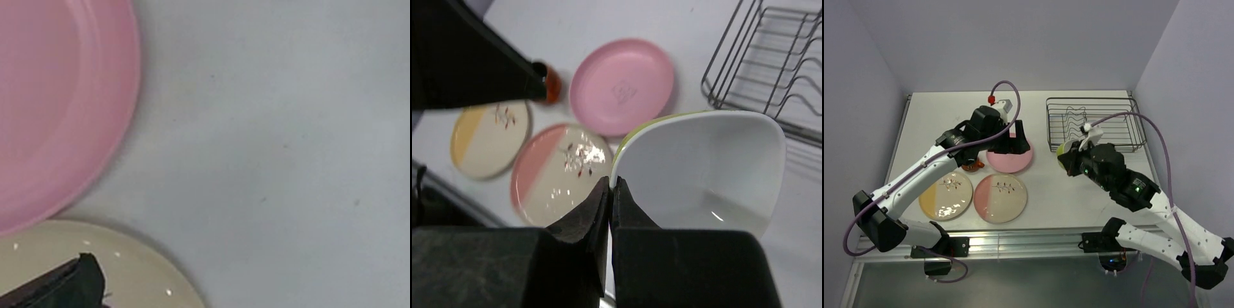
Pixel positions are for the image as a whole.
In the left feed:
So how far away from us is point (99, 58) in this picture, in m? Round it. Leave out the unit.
0.36
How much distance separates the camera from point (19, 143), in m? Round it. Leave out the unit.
0.35
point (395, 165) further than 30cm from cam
Yes
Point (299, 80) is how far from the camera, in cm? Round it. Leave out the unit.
41
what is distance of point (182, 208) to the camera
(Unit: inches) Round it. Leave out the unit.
15
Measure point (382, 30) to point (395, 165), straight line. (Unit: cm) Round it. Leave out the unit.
10
